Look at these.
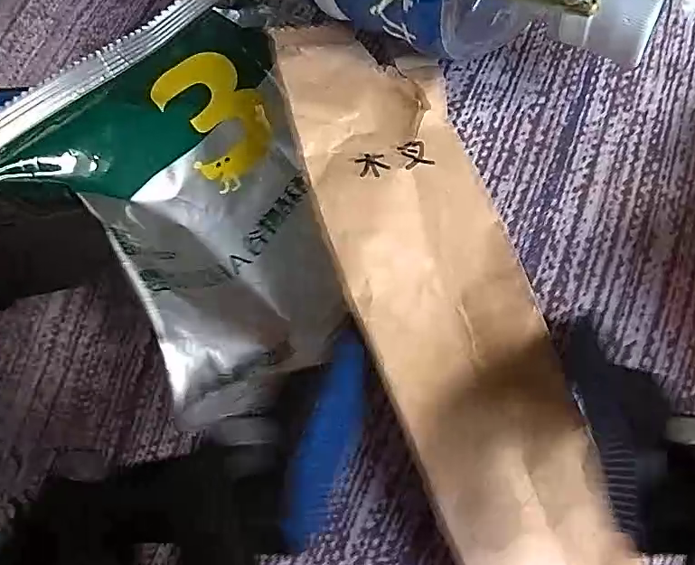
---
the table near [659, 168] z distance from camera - 124 mm
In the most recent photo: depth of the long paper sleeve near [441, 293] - 117 mm
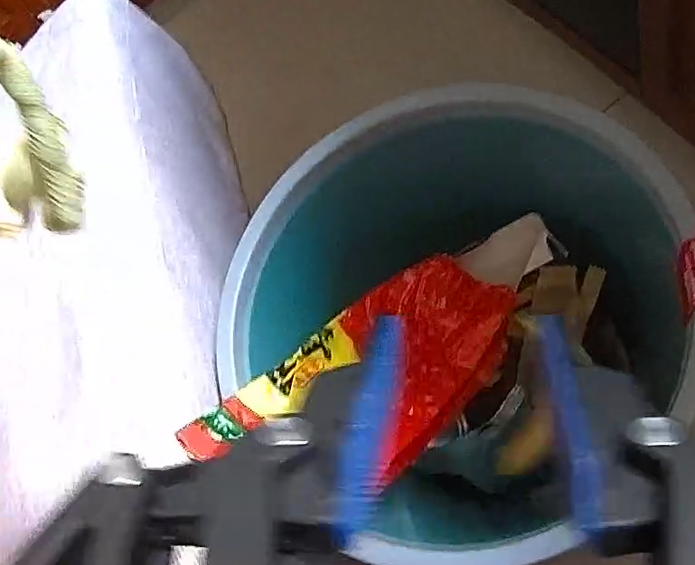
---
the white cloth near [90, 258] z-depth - 270 mm
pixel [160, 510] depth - 78 mm
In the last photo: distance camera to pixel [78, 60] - 388 mm
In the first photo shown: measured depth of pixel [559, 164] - 132 mm
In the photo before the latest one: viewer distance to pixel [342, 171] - 121 mm
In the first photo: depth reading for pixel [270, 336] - 139 mm
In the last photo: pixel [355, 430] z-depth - 91 mm
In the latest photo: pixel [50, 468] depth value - 229 mm
